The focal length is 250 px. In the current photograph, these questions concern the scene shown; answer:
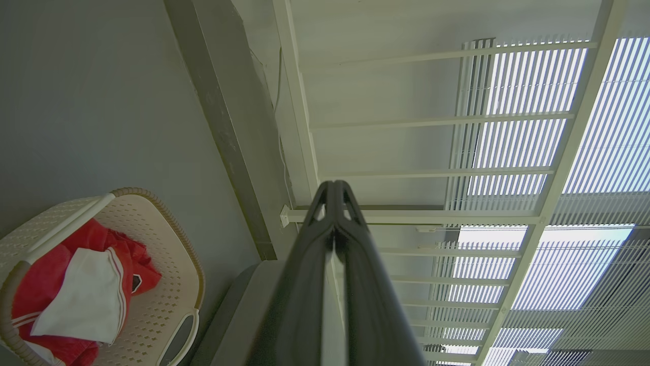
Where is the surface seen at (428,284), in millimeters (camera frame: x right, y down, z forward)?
(494, 522, 1162)

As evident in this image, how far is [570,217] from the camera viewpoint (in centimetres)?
97.4

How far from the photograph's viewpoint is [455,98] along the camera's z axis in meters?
0.826

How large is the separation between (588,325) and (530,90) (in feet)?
4.690

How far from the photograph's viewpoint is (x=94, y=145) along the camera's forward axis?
1.365 ft

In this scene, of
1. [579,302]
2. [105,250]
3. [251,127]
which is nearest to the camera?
[105,250]

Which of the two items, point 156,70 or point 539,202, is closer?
point 156,70

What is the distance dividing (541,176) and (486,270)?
0.466 m

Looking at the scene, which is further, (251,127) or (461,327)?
(461,327)

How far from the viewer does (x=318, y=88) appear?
942mm

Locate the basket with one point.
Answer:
[168, 284]

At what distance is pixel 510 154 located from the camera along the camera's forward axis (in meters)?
0.808

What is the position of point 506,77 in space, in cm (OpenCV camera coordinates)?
(55.6, -29.6, 73.6)

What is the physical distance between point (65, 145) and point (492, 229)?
4.173 ft

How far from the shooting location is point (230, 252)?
80.5 centimetres

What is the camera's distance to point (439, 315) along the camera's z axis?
123.0 cm

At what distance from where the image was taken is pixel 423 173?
856 millimetres

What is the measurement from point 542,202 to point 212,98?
1.125 m
